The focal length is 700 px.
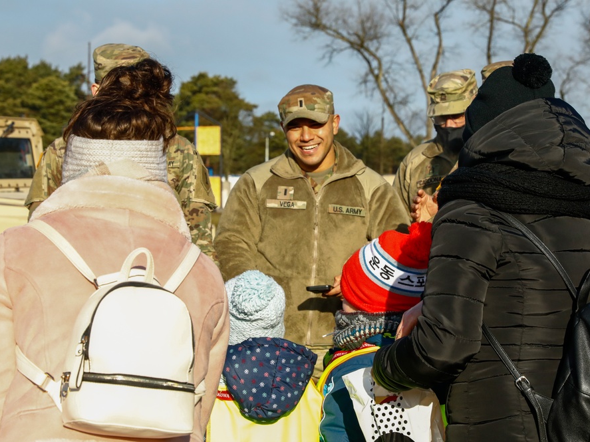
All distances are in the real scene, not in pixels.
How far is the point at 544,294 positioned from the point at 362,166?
2.16m

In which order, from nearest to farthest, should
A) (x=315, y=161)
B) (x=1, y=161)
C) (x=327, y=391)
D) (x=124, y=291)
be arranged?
(x=124, y=291), (x=327, y=391), (x=315, y=161), (x=1, y=161)

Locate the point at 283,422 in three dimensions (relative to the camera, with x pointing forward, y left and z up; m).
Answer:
(2.96, 0.05, -0.85)

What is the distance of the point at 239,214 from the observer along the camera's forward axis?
3.99 meters

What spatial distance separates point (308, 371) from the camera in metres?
2.91

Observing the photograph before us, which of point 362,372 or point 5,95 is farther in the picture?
point 5,95

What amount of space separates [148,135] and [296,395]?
4.53 ft

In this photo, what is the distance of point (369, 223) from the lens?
4.01 m

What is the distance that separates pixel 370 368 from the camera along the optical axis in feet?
7.85

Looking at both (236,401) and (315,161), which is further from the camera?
(315,161)

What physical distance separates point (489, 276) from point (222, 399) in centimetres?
140

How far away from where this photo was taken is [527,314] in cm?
205

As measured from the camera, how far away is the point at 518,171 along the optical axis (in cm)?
209

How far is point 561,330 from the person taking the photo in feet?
6.83

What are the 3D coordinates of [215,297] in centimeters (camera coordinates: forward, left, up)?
(196, 22, -21)

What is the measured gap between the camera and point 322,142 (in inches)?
158

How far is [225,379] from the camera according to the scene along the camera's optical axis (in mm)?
2876

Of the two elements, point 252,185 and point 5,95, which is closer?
point 252,185

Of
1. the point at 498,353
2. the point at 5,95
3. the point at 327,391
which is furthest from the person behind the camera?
the point at 5,95

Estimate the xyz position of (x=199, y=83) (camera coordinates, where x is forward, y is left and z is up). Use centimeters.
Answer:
(5313, 723, 1040)

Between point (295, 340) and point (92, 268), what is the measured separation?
2302 mm

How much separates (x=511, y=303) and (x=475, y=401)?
0.32 m

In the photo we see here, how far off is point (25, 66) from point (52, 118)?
777 inches
